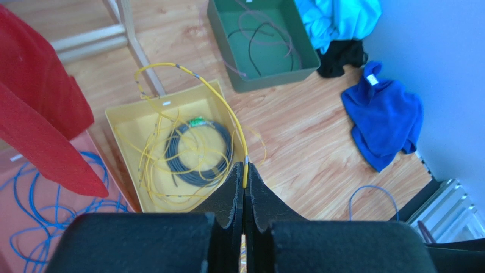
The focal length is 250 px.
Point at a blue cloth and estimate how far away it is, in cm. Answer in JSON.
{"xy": [384, 109], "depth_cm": 54.2}
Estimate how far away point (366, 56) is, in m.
0.620
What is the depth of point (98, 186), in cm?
21.7
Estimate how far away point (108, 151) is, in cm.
40.3
